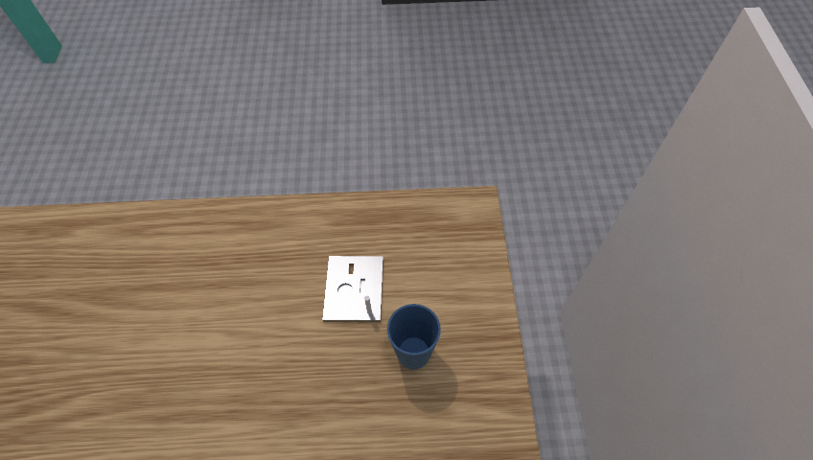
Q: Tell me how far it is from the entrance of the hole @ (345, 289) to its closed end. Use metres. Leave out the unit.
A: 0.006
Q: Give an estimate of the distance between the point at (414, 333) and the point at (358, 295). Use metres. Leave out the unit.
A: 0.108
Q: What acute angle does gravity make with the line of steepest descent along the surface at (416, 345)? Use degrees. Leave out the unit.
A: 90
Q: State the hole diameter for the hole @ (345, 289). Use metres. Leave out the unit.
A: 0.024
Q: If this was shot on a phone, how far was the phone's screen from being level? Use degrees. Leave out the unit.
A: 31
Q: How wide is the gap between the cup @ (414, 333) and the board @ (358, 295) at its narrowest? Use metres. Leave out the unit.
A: 0.043
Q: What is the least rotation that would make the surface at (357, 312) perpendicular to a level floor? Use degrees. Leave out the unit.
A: 90
